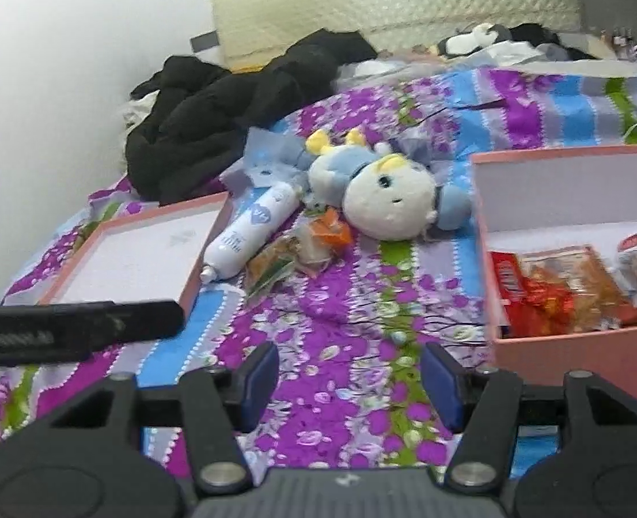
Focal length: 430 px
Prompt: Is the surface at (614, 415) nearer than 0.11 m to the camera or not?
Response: Yep

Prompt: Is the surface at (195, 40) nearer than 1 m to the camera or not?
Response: Nope

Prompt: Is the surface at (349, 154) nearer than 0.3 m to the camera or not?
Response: Nope

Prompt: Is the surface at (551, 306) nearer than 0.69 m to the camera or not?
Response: Yep

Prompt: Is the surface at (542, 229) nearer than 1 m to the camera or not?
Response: Yep

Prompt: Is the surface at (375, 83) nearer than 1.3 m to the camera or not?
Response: Yep

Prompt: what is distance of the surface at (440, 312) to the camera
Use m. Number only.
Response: 0.460

